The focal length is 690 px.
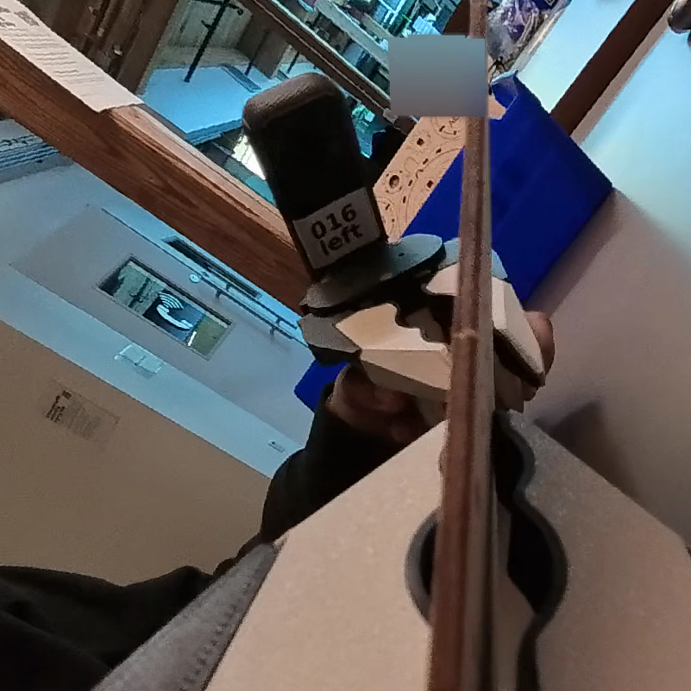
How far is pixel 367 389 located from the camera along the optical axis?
0.349m

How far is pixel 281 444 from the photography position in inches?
195.93

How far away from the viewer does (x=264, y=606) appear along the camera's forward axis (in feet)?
0.277

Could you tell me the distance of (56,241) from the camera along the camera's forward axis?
543.4 centimetres

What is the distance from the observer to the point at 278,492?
0.452 m

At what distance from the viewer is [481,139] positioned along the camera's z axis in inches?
5.08

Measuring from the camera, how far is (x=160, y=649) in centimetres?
8.0
